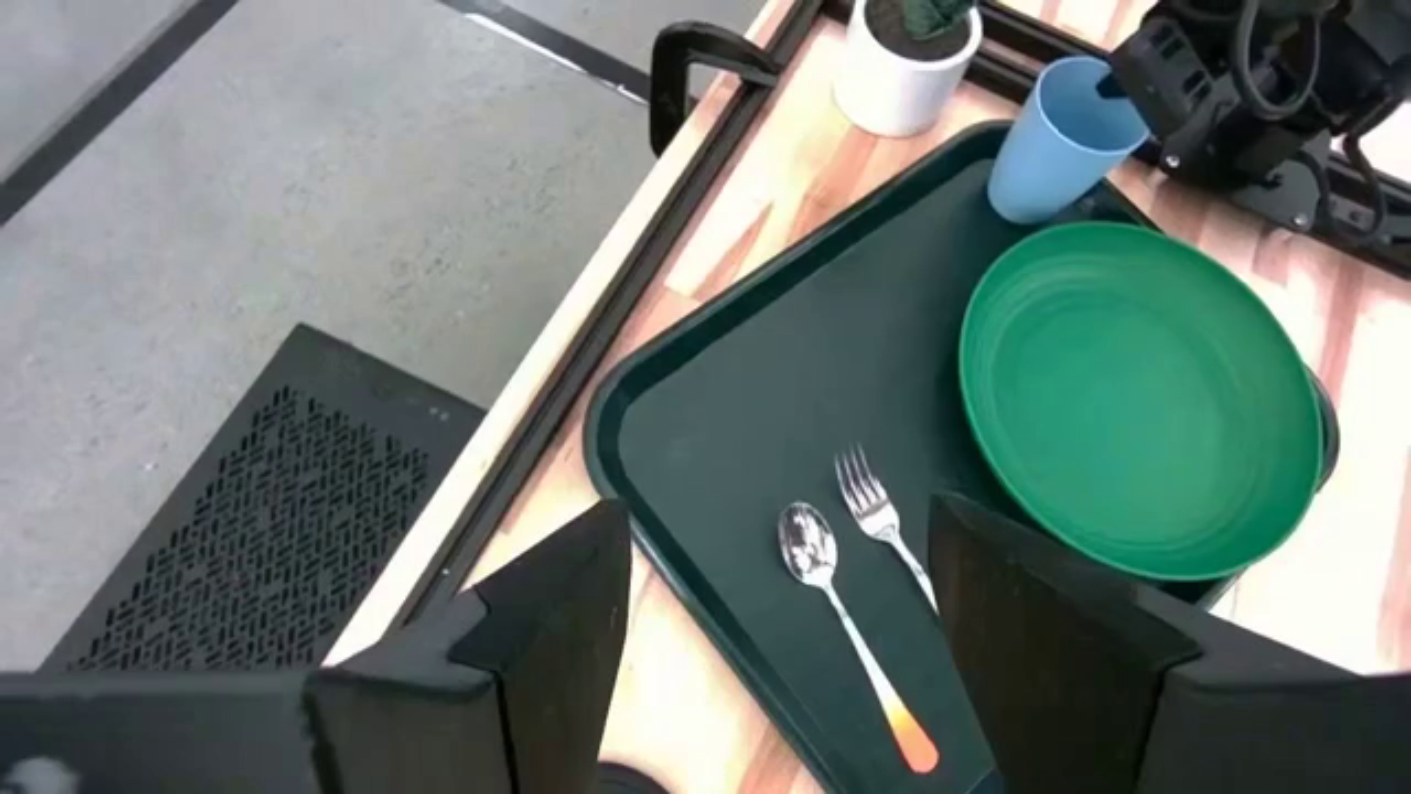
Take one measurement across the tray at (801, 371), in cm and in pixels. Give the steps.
True size ~ 26.3 cm
Edge pixels: (584, 447), (981, 459)
Size in the image = sqrt((981 - 584)**2 + (459 - 447)**2) = 397 px
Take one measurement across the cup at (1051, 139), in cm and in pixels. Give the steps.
True size ~ 7.1 cm
Edge pixels: (1023, 107), (1092, 185)
Size in the image = sqrt((1092 - 1023)**2 + (185 - 107)**2) = 104 px
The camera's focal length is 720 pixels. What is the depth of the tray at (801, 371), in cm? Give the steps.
Depth = focal length * true size / size in the image = 720 * 26.3 / 397 = 47.7 cm
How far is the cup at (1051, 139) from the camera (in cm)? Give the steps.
Depth = focal length * true size / size in the image = 720 * 7.1 / 104 = 49.2 cm
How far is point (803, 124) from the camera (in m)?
0.564
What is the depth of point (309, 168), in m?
1.490
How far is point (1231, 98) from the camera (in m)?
0.528
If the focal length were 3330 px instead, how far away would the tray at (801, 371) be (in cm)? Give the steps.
Depth = focal length * true size / size in the image = 3330 * 26.3 / 397 = 220.6 cm
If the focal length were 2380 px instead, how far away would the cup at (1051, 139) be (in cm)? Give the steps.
Depth = focal length * true size / size in the image = 2380 * 7.1 / 104 = 162.5 cm
